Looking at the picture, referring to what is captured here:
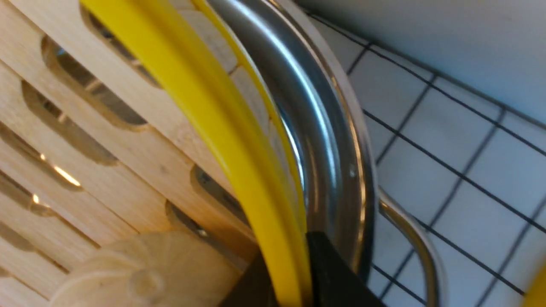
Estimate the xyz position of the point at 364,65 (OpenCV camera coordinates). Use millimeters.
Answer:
(53, -61, 250)

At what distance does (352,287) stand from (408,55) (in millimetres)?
204

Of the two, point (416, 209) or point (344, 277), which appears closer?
point (344, 277)

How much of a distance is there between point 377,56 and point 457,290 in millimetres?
151

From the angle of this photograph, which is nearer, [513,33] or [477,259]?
[513,33]

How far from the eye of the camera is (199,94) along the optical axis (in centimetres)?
6.1

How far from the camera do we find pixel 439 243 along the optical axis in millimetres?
235

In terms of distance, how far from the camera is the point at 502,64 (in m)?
0.211

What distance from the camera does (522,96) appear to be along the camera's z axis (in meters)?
0.229

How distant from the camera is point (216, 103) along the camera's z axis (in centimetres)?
6.2

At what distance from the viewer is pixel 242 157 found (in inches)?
2.58

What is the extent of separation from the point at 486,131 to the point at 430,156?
0.118 feet

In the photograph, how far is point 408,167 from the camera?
24.1cm

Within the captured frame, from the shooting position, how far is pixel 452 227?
23.4 cm

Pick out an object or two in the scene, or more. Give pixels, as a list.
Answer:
- steamer [128, 128]

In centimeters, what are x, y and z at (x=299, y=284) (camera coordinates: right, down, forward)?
(0.4, 2.5, 7.9)

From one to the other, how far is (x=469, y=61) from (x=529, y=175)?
0.250ft
